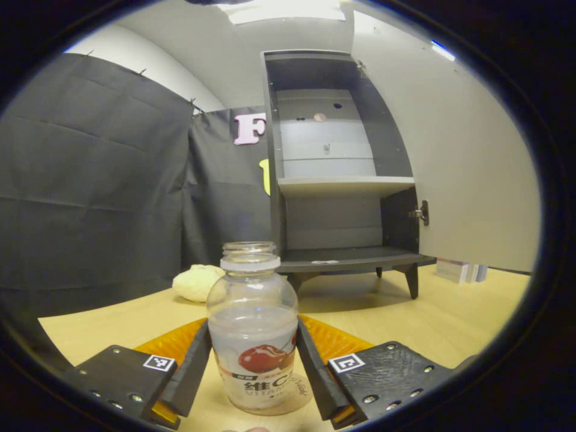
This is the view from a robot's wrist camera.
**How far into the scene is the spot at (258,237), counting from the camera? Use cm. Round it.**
I'd say 104 cm.

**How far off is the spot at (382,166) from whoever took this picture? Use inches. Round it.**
It's about 23 in away.

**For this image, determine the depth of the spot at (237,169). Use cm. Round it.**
110 cm, roughly.

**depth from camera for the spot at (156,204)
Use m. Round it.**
I'd estimate 0.86 m.

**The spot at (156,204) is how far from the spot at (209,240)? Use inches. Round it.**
The distance is about 15 in.

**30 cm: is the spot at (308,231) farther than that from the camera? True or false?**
true

